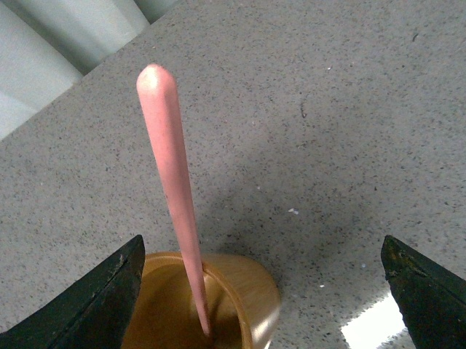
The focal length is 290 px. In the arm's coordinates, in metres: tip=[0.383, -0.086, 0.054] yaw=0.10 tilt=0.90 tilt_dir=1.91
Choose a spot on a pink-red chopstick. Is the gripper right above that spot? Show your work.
Pink-red chopstick: pixel (172, 177)
Where the gripper would land: (294, 264)
Offset right in the picture ≈ -0.013 m
Offset up in the picture ≈ 0.012 m
Picture right, in the arm's axes = (cos(yaw), sin(yaw)) = (cos(0.10), sin(0.10)) = (0.995, 0.100)
Picture up, in the arm's axes = (-sin(yaw), cos(yaw)) = (-0.100, 0.995)
Move = offset right * picture right + offset up * picture up = -0.013 * (0.995, 0.100) + 0.012 * (-0.100, 0.995) = (-0.014, 0.011) m
Goal = tip + move = (0.383, -0.086) + (-0.014, 0.011) = (0.369, -0.075) m
Length of the move = sqrt((-0.014)^2 + 0.011^2) = 0.018 m
Lined up (within 0.02 m)? 0.018 < 0.02, so yes
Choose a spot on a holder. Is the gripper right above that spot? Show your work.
Holder: pixel (240, 298)
Where the gripper would land: (294, 264)
Offset right in the picture ≈ -0.013 m
Offset up in the picture ≈ -0.020 m
Picture right, in the arm's axes = (cos(yaw), sin(yaw)) = (cos(0.10), sin(0.10)) = (0.995, 0.100)
Picture up, in the arm's axes = (-sin(yaw), cos(yaw)) = (-0.100, 0.995)
Move = offset right * picture right + offset up * picture up = -0.013 * (0.995, 0.100) + (-0.020) * (-0.100, 0.995) = (-0.011, -0.021) m
Goal = tip + move = (0.383, -0.086) + (-0.011, -0.021) = (0.372, -0.107) m
Length of the move = sqrt((-0.011)^2 + (-0.021)^2) = 0.024 m
Lined up (within 0.02 m)? 0.024 >= 0.02, so no
